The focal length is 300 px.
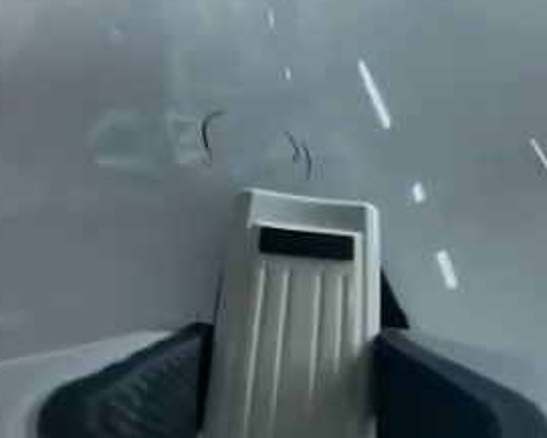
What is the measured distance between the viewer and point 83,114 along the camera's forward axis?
7.31 inches

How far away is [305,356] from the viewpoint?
0.301ft

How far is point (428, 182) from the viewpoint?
15.1cm

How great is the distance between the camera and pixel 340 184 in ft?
0.507

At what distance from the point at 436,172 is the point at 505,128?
0.066 metres

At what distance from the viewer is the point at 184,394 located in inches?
3.26

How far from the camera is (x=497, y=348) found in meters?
0.123

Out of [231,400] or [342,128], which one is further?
[342,128]

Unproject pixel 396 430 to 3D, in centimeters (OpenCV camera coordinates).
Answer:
(3.3, 6.1, 7.5)

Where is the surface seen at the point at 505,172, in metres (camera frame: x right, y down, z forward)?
(0.135, -0.024, 0.149)

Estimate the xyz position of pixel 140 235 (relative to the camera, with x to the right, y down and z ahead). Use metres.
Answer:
(-0.069, 0.009, 0.154)

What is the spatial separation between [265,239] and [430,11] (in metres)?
0.240

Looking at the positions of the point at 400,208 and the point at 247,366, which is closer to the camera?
the point at 247,366

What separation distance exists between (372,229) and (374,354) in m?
0.044

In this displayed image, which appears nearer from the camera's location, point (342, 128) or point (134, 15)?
point (342, 128)

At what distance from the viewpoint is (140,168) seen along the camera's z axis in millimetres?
167

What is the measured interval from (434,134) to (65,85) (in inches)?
10.45

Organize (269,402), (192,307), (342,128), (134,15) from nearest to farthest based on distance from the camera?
(269,402)
(192,307)
(342,128)
(134,15)

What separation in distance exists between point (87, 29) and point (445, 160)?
1.015 ft

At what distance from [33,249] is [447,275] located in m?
0.225

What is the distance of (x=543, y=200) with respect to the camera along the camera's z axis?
142mm

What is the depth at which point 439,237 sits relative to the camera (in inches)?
5.58

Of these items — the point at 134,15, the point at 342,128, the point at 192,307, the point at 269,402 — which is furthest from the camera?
the point at 134,15
